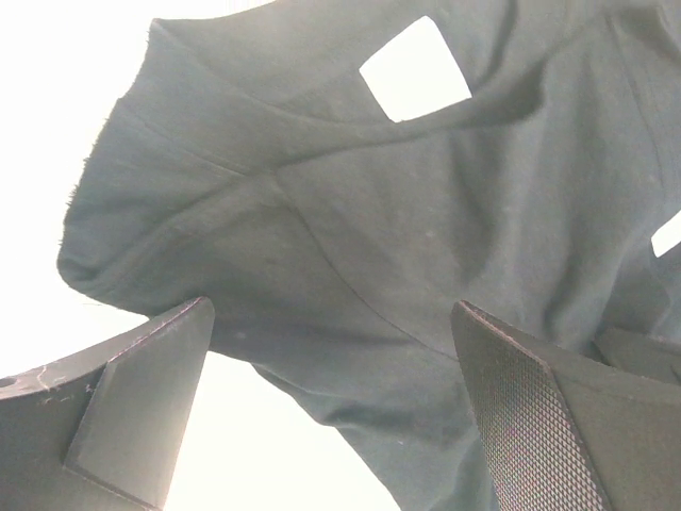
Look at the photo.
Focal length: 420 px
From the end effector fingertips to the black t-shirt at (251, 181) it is 0.053 meters.
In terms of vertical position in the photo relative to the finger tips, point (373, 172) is further up.
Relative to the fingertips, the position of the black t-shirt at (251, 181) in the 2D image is higher.
